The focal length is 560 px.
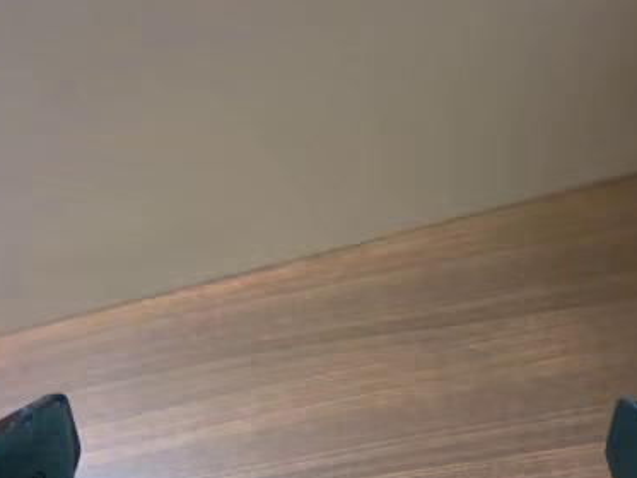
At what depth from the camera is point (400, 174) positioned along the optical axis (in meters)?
0.52

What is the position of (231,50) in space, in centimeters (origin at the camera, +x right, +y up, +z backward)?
(-6.2, 13.6, -40.0)

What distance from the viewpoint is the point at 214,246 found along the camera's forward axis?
0.57m

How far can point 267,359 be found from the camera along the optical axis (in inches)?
21.16

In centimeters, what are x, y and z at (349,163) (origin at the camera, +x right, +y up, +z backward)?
(2.9, 6.9, -49.8)

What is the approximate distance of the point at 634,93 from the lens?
0.46 m

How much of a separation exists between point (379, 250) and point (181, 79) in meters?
0.27

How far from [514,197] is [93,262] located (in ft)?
1.42

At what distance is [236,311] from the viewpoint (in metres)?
0.58

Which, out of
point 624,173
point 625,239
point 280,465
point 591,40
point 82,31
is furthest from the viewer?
point 624,173

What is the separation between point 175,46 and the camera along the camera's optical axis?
39.4cm

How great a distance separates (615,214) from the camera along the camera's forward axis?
52.4cm

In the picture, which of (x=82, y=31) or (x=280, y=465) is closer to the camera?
(x=82, y=31)

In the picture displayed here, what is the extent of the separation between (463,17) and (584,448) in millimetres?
334

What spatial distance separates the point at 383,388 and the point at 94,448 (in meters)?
0.28

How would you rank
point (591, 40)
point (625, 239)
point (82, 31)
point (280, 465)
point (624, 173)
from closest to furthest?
1. point (82, 31)
2. point (591, 40)
3. point (280, 465)
4. point (625, 239)
5. point (624, 173)

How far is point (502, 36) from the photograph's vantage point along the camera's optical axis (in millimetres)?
406

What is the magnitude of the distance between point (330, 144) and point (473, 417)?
0.26 m

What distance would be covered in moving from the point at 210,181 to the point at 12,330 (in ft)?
1.10

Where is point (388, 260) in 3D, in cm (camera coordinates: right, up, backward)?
(7.3, -2.2, -56.9)

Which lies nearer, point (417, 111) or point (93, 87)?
point (93, 87)

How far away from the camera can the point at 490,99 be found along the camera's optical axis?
454 millimetres

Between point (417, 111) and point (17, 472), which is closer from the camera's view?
point (17, 472)
